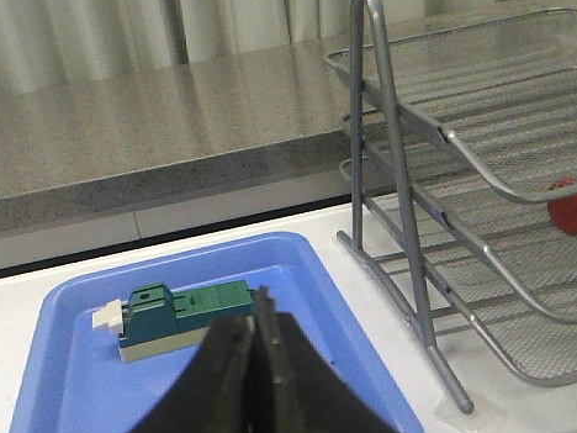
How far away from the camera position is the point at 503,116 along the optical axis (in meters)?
0.481

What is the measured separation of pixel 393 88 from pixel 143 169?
355mm

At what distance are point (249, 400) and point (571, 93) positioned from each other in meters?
0.497

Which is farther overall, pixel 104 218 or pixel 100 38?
pixel 100 38

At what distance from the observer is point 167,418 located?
0.077m

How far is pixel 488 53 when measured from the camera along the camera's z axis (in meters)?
0.662

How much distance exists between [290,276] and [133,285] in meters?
0.158

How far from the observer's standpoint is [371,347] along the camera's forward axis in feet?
1.463

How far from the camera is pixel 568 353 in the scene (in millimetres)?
433

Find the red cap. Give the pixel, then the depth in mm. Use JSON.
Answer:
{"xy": [570, 211], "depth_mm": 410}

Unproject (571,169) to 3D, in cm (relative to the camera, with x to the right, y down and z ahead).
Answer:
(17.5, -2.9, 39.1)

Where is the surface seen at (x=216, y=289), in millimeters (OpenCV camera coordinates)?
(-65, 66, 543)

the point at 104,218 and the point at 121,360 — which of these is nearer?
the point at 121,360

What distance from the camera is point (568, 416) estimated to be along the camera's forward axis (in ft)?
1.345

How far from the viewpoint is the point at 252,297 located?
1.745ft

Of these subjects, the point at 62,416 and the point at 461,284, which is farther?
the point at 461,284

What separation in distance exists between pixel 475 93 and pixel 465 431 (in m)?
0.286

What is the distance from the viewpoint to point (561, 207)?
41.4cm
